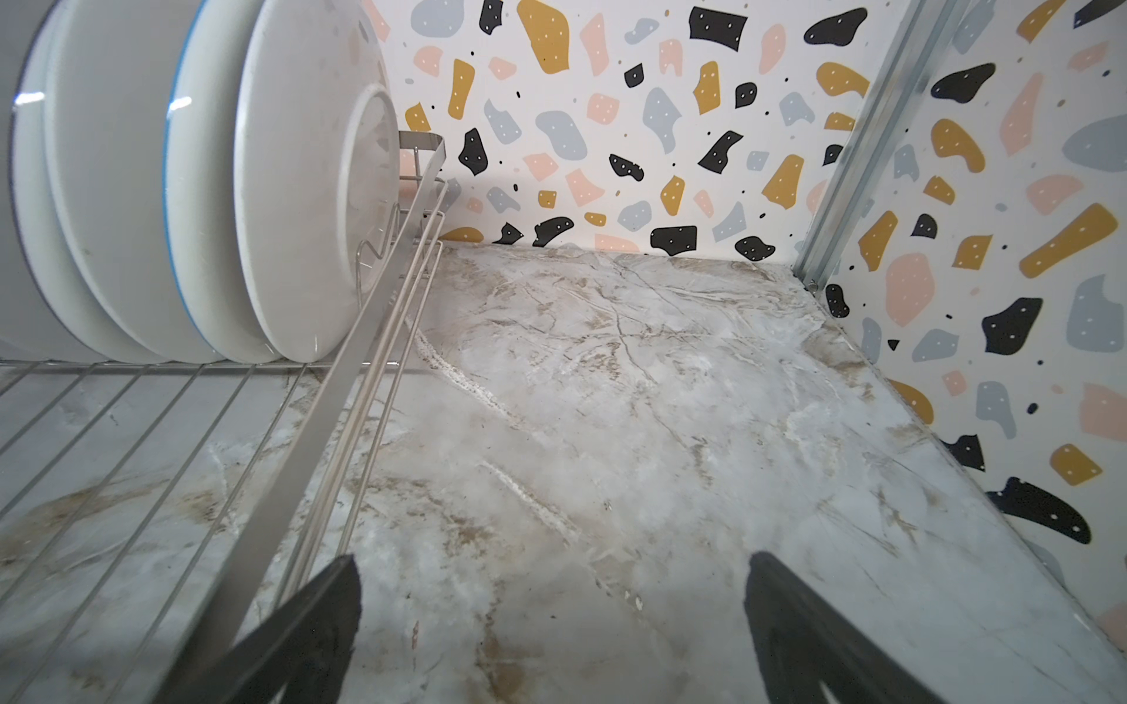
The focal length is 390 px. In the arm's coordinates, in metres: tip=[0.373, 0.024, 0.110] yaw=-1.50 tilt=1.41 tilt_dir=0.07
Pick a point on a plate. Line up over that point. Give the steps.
Plate: at (319, 130)
Going straight down, the gripper lands: below the picture
Error right in the picture ≈ -0.114 m
Error up in the picture ≈ 0.149 m
Picture right, in the arm's axes = (cos(yaw), sin(yaw)) = (cos(-1.50), sin(-1.50)) = (0.071, -0.997)
Picture up, in the arm's axes = (-sin(yaw), cos(yaw)) = (0.997, 0.071)
Move = error right × picture right + error up × picture up = -0.114 × (0.071, -0.997) + 0.149 × (0.997, 0.071) = (0.140, 0.124) m
New position = tip + move = (0.373, 0.024) + (0.140, 0.124) = (0.513, 0.148) m
Length of the move = √(0.140² + 0.124²) = 0.187 m
Already lined up (within 0.02 m)? 0.187 ≥ 0.02, so no
